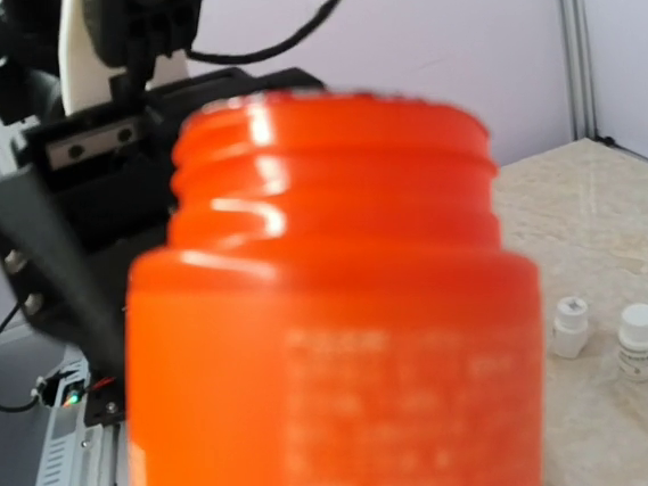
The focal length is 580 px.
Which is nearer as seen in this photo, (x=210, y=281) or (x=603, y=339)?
(x=210, y=281)

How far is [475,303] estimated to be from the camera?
0.178ft

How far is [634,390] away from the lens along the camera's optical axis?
43.2 centimetres

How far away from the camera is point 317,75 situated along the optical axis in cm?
79.8

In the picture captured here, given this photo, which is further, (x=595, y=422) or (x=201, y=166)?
(x=595, y=422)

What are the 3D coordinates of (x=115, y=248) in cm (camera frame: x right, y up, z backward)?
(-8.3, -0.2, -22.5)

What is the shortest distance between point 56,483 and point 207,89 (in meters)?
0.45

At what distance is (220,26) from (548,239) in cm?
50.0

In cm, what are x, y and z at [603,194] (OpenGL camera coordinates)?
(36.9, 6.4, -72.3)

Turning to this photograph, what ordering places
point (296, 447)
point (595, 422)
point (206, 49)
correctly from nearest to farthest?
point (296, 447), point (595, 422), point (206, 49)

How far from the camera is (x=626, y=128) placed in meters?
0.85

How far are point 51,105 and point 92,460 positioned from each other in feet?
1.30

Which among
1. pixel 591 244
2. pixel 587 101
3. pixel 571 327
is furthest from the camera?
pixel 587 101

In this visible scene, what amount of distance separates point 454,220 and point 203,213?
26 mm

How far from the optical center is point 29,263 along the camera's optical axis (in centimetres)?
18.7

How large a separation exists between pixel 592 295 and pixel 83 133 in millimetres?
506

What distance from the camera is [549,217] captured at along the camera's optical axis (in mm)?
706

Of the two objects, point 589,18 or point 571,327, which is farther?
point 589,18

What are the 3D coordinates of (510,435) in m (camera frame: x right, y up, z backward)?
(0.019, -0.019, -0.055)

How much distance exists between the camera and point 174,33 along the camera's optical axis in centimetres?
18.2

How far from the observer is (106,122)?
0.700 feet

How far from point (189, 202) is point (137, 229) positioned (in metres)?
0.18

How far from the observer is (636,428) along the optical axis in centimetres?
40.0
